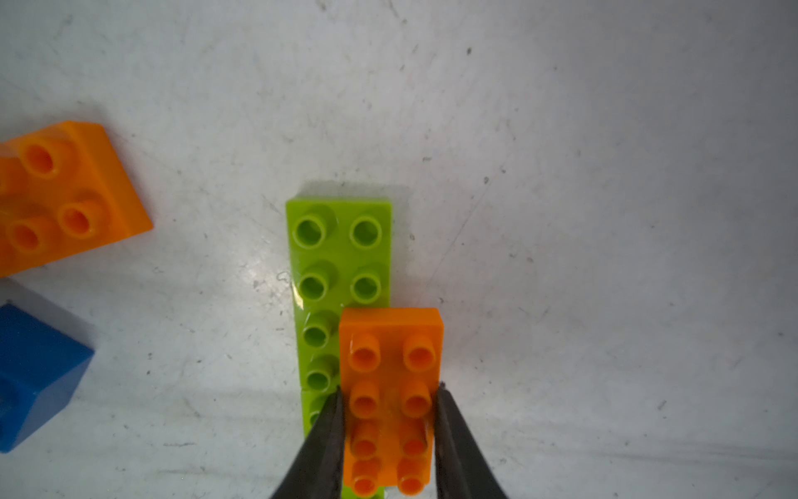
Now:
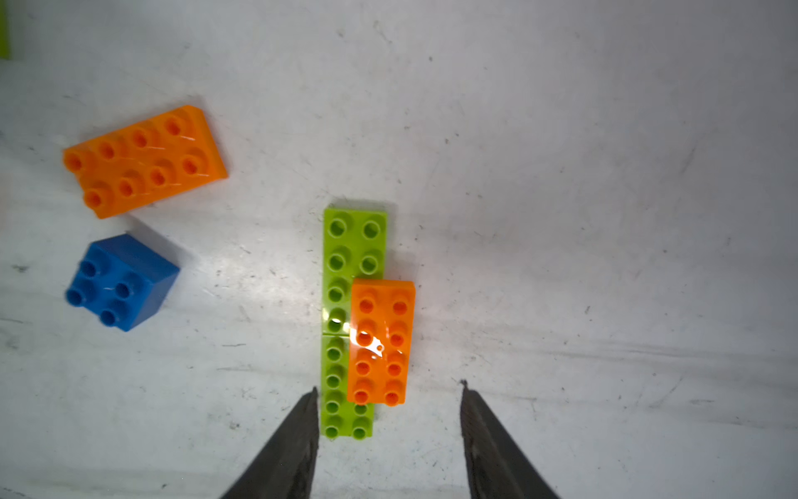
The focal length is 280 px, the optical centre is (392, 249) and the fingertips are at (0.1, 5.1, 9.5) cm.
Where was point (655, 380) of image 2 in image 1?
[736, 485]
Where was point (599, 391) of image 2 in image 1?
[662, 497]
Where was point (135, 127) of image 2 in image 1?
out of view
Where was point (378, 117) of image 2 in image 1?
[383, 142]
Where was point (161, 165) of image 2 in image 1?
[29, 218]
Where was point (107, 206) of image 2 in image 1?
out of view
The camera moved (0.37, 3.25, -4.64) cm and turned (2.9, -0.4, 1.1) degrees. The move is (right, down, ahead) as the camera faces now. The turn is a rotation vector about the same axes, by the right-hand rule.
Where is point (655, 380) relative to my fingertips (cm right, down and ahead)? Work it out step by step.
Same point in image 1: (736, 485)
Lens distortion: small
Corrected for the turn = (736, 485) rotated by (-2.9, 0.4, -1.1) degrees = (762, 505)
Shift in y = 505 − 380 = 125 px
Pixels from centre = 505 − 249 = 256 px
Depth = (focal length × move down − pixels from centre × move ahead) / shift = (280 × 3.25 − 256 × (-4.64)) / 125 = (910 − (-1187.84)) / 125 = 2097.84 / 125 = 16.8 cm
Right of the camera ≈ 15.9 cm
Down from the camera ≈ 7.4 cm
Offset = (right, down, depth) − fingertips = (15.9, 7.4, 16.8) − (0.1, 5.1, 9.5) = (15.8, 2.3, 7.3) cm
Would closing now pinch that exact spot? no
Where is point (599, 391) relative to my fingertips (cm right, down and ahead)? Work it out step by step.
Same point in image 1: (662, 497)
Lens distortion: small
Corrected for the turn = (662, 497) rotated by (-2.9, 0.4, -1.1) degrees = (684, 520)
Shift in y = 520 − 391 = 129 px
Pixels from centre = 520 − 249 = 271 px
Depth = (focal length × move down − pixels from centre × move ahead) / shift = (280 × 3.25 − 271 × (-4.64)) / 129 = (910 − (-1257.44)) / 129 = 2167.44 / 129 = 16.8 cm
Right of the camera ≈ 12.5 cm
Down from the camera ≈ 8.0 cm
Offset = (right, down, depth) − fingertips = (12.5, 8.0, 16.8) − (0.1, 5.1, 9.5) = (12.4, 2.9, 7.3) cm
Would closing now pinch that exact spot? no
